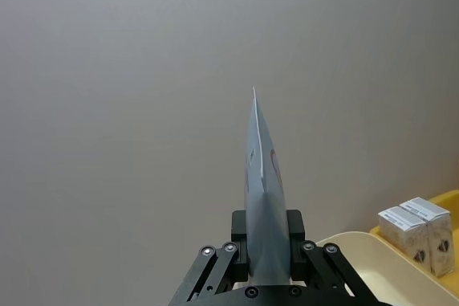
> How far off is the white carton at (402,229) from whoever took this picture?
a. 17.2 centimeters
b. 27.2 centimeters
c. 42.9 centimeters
c
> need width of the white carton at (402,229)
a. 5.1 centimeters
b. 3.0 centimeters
a
